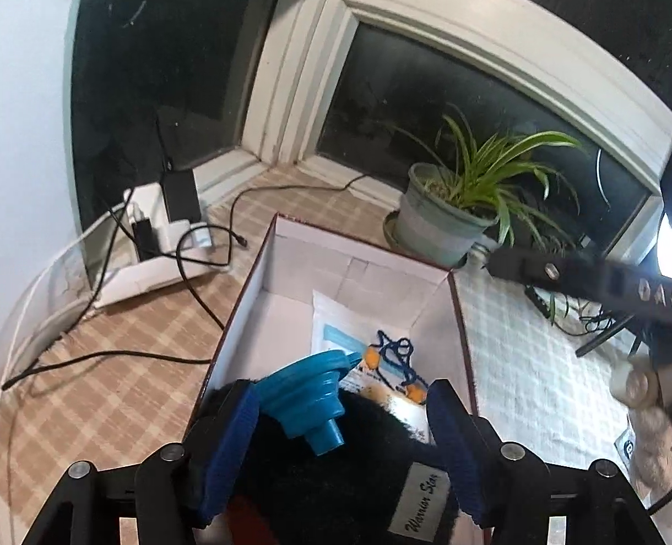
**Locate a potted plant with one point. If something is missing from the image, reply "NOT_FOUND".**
x=440, y=215

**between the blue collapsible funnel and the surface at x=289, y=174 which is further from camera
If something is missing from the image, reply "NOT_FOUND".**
The surface at x=289, y=174 is further away.

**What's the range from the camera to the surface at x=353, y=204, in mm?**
The depth is 577mm.

